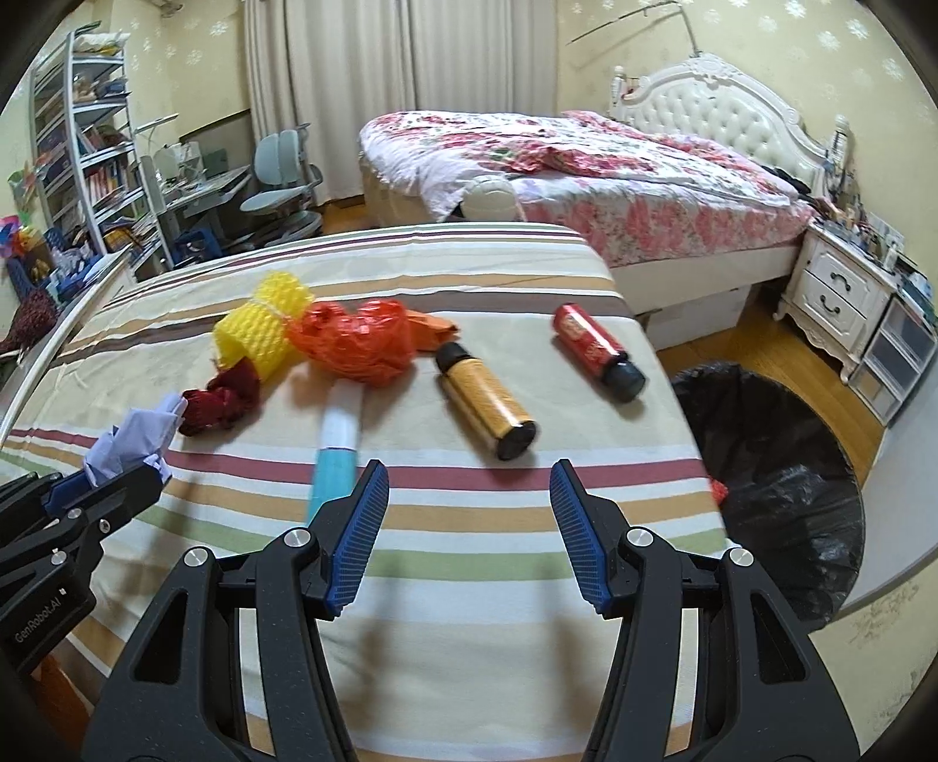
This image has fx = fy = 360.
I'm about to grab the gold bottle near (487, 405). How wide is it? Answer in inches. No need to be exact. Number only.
1
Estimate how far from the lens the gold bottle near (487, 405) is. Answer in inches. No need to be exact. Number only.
6
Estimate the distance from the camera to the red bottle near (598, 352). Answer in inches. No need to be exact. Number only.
8
